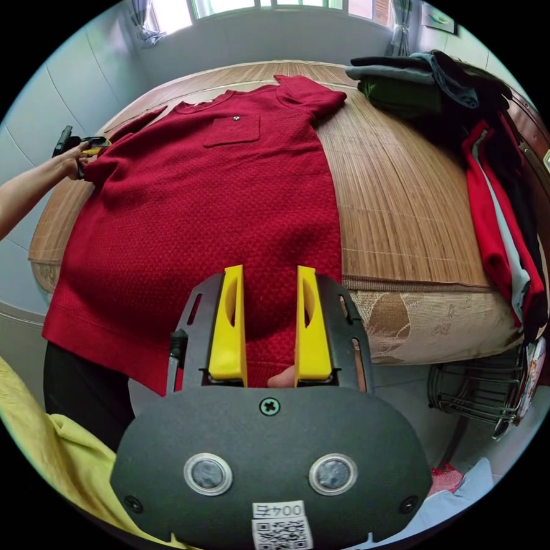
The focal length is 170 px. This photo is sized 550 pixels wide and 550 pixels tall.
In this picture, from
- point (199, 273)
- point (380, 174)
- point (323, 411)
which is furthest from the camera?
point (380, 174)

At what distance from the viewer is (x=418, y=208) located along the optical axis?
0.19 m

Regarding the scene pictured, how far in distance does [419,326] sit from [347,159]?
259 mm

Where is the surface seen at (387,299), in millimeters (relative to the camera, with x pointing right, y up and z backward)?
(120, -25, -160)

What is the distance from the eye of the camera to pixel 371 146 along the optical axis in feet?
0.79

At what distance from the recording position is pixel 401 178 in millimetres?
212

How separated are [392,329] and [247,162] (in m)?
0.27

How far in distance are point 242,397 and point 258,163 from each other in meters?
0.23

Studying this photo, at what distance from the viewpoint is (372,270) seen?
0.556ft

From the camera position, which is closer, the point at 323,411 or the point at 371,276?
the point at 323,411

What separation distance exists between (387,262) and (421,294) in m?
0.06

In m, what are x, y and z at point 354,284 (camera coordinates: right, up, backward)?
(0.082, -0.010, -0.166)

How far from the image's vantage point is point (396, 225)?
18.6cm

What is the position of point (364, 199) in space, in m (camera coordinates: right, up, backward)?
(0.119, 0.101, -0.201)

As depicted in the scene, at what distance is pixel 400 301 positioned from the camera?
0.16 metres

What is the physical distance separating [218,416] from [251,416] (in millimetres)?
10

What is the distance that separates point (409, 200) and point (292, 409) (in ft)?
0.95

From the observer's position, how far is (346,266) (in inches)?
6.77

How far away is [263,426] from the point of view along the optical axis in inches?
1.55

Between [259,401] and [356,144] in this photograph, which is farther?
[356,144]

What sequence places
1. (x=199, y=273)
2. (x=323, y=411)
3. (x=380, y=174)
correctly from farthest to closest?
(x=380, y=174)
(x=199, y=273)
(x=323, y=411)

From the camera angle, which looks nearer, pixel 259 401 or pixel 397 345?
pixel 259 401

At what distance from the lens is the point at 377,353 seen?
175 millimetres
